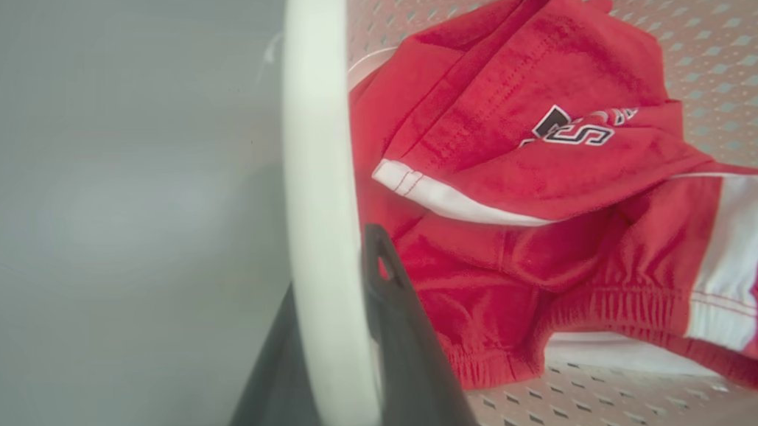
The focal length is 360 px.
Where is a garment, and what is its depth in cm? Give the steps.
Location: (571, 224)
Edges: (589, 1), (589, 330)
Apparent size = 330 - 1 = 329 px
Actual size ~ 15.5 cm
Depth = focal length * actual size / apparent size = 360 * 15.5 / 329 = 17.0 cm
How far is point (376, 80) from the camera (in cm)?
21.3
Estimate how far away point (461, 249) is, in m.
0.20
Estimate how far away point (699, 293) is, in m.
0.14
